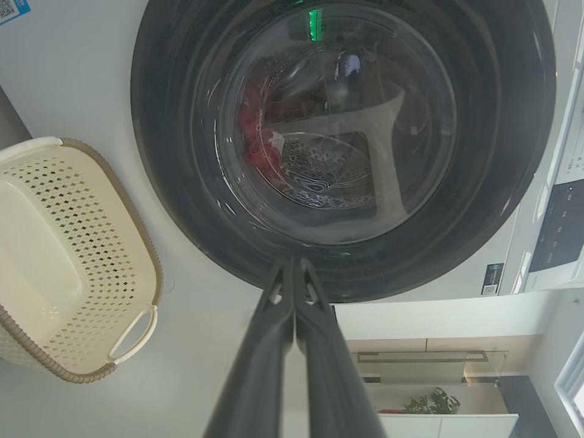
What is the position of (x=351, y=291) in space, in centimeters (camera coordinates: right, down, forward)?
(9.3, 11.2, 45.4)

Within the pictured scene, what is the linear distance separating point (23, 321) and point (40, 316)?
0.020 m

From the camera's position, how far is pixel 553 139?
0.329 metres

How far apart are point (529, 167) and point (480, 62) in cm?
13.1

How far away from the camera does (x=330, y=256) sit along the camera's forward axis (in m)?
0.466

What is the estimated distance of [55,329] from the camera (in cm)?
39.3

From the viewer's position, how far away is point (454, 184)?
1.269ft

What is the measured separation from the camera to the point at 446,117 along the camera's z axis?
0.371 metres

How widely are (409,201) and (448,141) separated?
9.4 cm

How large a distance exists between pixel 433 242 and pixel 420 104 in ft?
0.598

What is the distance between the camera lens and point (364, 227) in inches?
18.18

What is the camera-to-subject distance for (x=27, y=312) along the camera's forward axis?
0.391 meters

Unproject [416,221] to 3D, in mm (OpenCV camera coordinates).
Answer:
(177, 5, 424)

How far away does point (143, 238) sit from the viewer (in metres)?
0.471

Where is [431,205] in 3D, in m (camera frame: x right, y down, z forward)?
(0.192, -0.017, 0.410)

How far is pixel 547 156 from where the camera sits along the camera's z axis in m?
0.337

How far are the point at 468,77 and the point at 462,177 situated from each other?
116 mm

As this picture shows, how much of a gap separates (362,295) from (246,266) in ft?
0.596
